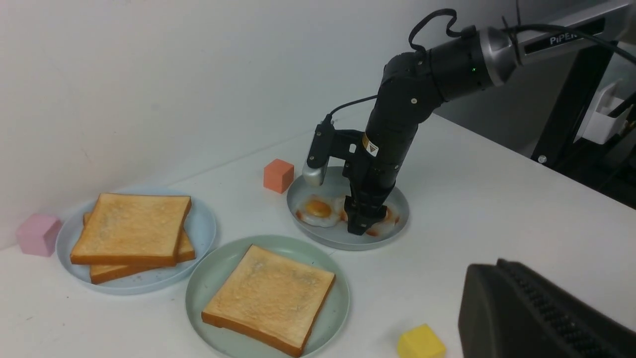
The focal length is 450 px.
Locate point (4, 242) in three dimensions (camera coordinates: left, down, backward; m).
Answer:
(0.389, 0.071, -0.552)

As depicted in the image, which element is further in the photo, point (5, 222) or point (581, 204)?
point (581, 204)

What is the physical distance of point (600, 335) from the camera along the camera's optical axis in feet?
0.262

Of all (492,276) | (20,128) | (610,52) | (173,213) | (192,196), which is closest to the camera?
(492,276)

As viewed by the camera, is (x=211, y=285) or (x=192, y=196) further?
(x=192, y=196)

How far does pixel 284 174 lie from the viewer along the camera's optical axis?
27.15 inches

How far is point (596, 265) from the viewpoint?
63.8 centimetres

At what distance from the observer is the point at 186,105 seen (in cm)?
63.9

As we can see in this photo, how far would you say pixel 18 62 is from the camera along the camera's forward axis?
468mm

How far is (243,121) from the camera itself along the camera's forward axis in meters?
0.730

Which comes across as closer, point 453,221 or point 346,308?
point 346,308

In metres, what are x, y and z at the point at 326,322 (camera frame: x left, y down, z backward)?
(-0.007, 0.157, -0.508)

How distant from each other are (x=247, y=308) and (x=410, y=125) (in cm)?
26.8

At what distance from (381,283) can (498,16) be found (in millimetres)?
858

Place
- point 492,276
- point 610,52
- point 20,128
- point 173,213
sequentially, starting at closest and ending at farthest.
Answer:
1. point 492,276
2. point 20,128
3. point 173,213
4. point 610,52

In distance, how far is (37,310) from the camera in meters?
0.490

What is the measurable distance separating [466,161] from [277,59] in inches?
15.57

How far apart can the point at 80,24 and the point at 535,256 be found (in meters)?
0.647

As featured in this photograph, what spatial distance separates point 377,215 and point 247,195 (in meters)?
0.216

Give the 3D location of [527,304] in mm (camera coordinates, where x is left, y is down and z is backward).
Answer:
(-42, 24, -91)

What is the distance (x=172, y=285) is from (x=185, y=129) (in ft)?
0.778

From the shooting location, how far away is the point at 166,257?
1.731 ft

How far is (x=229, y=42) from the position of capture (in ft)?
2.081
